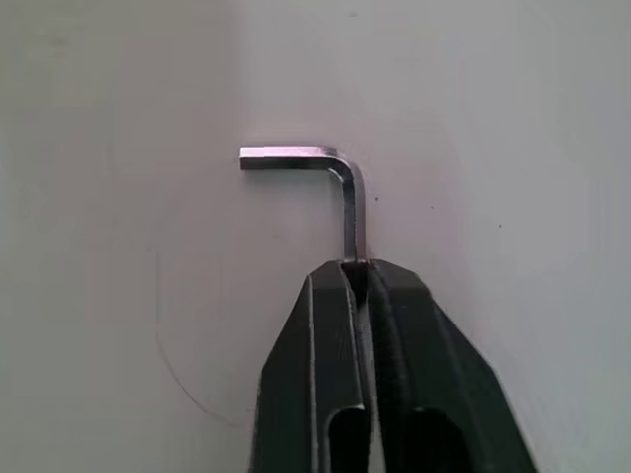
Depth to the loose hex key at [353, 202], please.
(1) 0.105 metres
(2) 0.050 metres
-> (1)
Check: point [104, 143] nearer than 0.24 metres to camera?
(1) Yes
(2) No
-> (1)
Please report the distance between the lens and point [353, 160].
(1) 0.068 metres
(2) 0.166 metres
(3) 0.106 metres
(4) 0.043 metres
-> (3)
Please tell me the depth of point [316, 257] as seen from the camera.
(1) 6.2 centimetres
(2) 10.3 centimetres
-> (2)
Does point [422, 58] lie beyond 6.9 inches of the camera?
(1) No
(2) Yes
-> (1)
